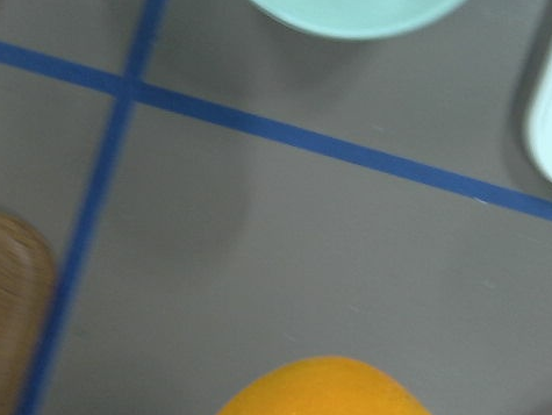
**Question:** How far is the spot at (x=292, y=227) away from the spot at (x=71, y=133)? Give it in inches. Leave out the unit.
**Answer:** 4.6

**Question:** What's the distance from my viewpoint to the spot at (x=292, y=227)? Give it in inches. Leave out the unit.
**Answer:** 10.8

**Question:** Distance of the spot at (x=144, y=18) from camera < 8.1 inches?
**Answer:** no

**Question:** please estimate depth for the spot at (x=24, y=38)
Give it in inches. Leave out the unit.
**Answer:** 10.1

